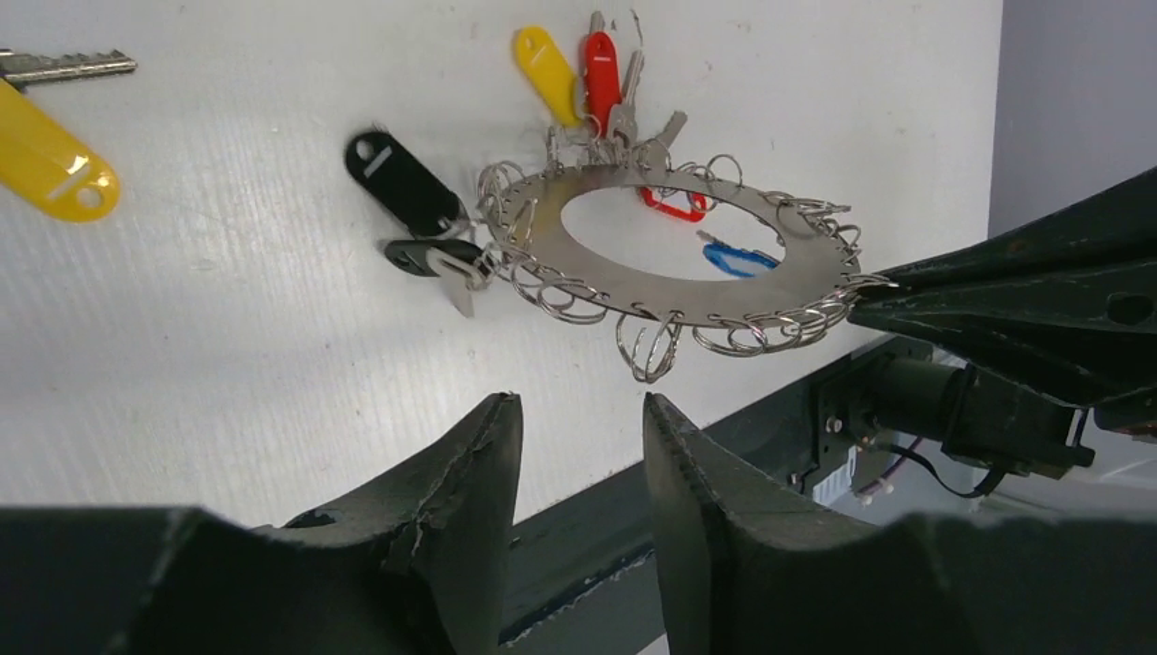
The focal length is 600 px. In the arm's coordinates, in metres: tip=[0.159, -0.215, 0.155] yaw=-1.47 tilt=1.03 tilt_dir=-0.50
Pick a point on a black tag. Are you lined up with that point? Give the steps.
Black tag: pixel (384, 167)
Going straight down, the gripper lands at: (364, 355)
Error right in the image ≈ 0.007 m
Error up in the image ≈ 0.076 m
Image right, in the arm's axes = (cos(yaw), sin(yaw)) = (cos(-1.47), sin(-1.47)) = (0.101, -0.995)
Image up, in the arm's axes = (-sin(yaw), cos(yaw)) = (0.995, 0.101)
Move = error right · image right + error up · image up = 0.007 · (0.101, -0.995) + 0.076 · (0.995, 0.101) = (0.076, 0.001) m
New position = tip + move = (0.159, -0.215) + (0.076, 0.001) = (0.235, -0.214) m
Distance to move = √(0.076² + 0.001²) = 0.076 m
Lined up (within 0.02 m)? 0.076 ≥ 0.02, so no
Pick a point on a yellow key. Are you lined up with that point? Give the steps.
Yellow key: pixel (543, 64)
Going straight down, the gripper lands at: (364, 355)
Error right in the image ≈ 0.083 m
Error up in the image ≈ 0.130 m
Image right, in the arm's axes = (cos(yaw), sin(yaw)) = (cos(-1.47), sin(-1.47)) = (0.101, -0.995)
Image up, in the arm's axes = (-sin(yaw), cos(yaw)) = (0.995, 0.101)
Move = error right · image right + error up · image up = 0.083 · (0.101, -0.995) + 0.130 · (0.995, 0.101) = (0.138, -0.069) m
New position = tip + move = (0.159, -0.215) + (0.138, -0.069) = (0.297, -0.284) m
Distance to move = √(0.138² + (-0.069)²) = 0.154 m
Lined up (within 0.02 m)? 0.154 ≥ 0.02, so no
